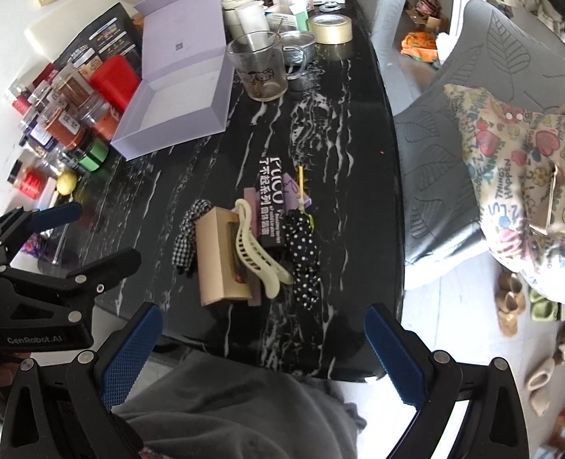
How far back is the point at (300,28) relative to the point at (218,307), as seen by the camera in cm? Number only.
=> 16.1
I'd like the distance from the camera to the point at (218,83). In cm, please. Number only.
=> 35.3
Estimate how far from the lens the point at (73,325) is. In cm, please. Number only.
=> 7.0
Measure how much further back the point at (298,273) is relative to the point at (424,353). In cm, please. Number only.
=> 16.7
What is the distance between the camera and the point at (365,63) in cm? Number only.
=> 38.8
